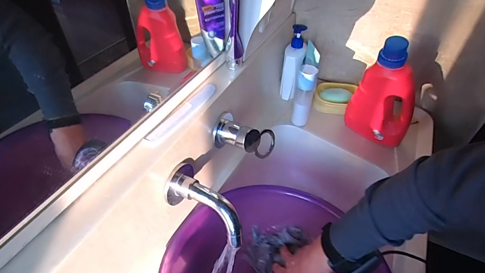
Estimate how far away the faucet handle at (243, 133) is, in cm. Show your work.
Edge pixels: (214, 125), (273, 149)
Actual size: about 12.0 cm
Size in pixels = sqrt((273 - 214)^2 + (149 - 125)^2) = 64 px
Focal length: about 290 px
Distance = focal length * actual size / size in pixels = 290 * 12.0 / 64 = 54.4 cm
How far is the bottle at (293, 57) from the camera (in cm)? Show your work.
Edge pixels: (302, 24), (283, 99)
Actual size: about 20.5 cm
Size in pixels = sqrt((302 - 283)^2 + (99 - 24)^2) = 77 px
Distance = focal length * actual size / size in pixels = 290 * 20.5 / 77 = 77.2 cm
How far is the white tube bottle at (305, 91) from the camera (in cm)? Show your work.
Edge pixels: (310, 64), (298, 126)
Actual size: about 15.3 cm
Size in pixels = sqrt((310 - 298)^2 + (126 - 64)^2) = 63 px
Distance = focal length * actual size / size in pixels = 290 * 15.3 / 63 = 70.4 cm
